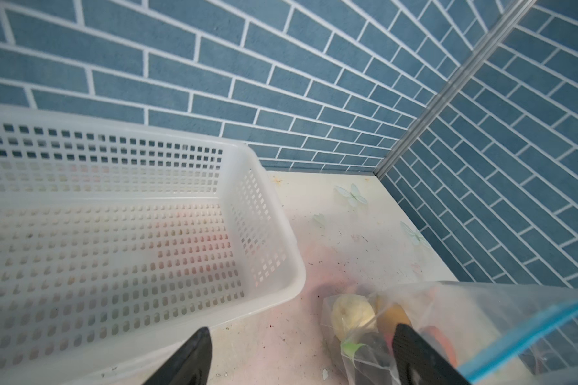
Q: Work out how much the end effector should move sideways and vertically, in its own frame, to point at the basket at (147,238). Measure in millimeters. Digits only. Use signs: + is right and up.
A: [-211, -82]
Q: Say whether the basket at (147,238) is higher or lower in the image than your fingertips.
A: higher
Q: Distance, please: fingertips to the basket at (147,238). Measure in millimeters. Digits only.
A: 298
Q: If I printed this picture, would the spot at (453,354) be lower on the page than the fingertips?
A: yes
